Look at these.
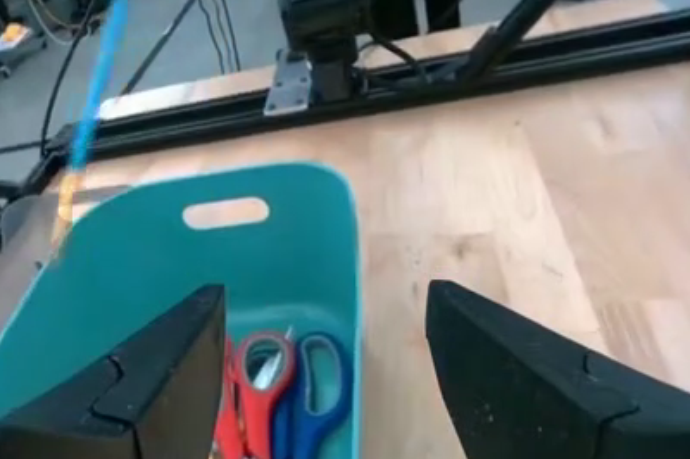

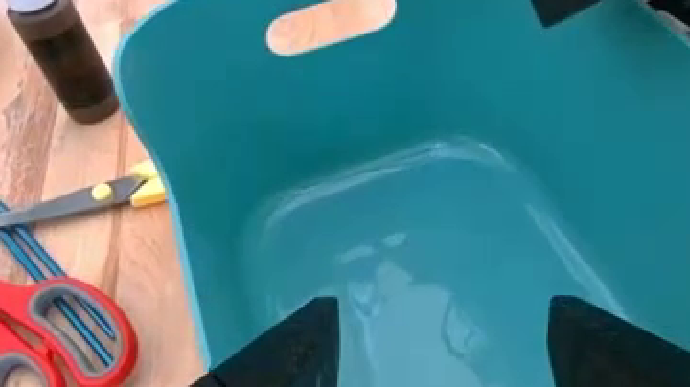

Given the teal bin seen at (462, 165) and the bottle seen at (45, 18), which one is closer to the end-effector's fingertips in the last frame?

the teal bin

